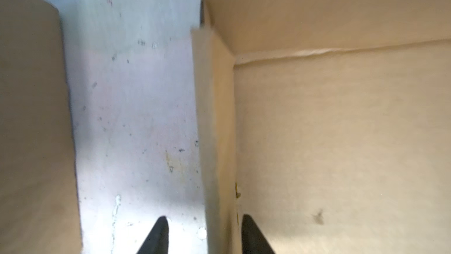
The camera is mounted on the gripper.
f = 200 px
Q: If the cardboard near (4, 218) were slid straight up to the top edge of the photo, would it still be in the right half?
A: No
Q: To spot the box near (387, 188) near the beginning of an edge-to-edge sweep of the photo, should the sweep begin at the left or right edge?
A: Right
